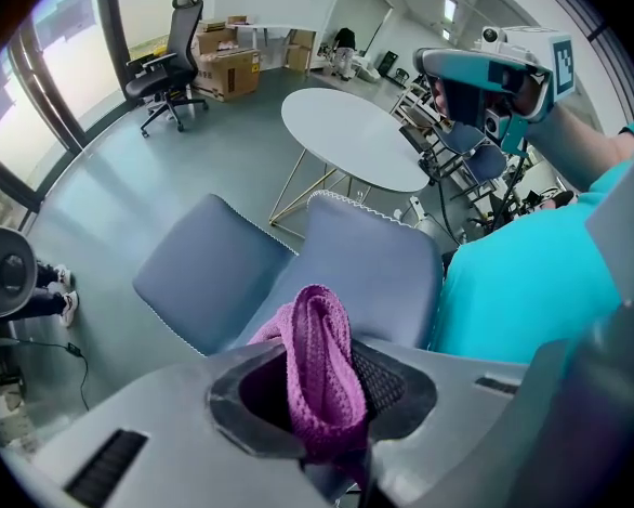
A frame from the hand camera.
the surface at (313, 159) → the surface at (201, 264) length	1.19 m.
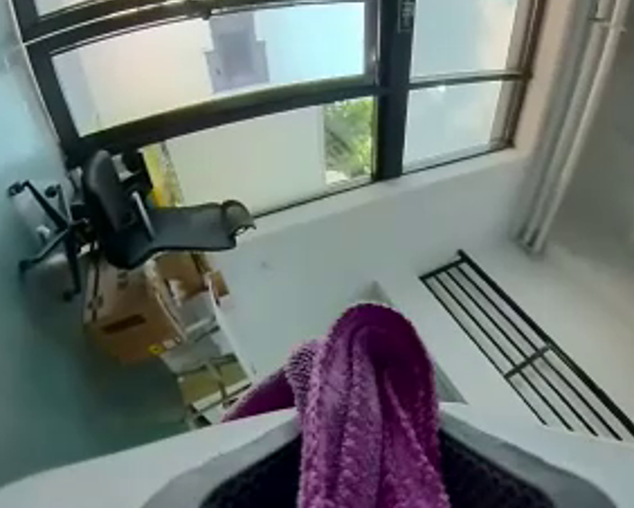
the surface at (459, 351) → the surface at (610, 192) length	3.29 m.
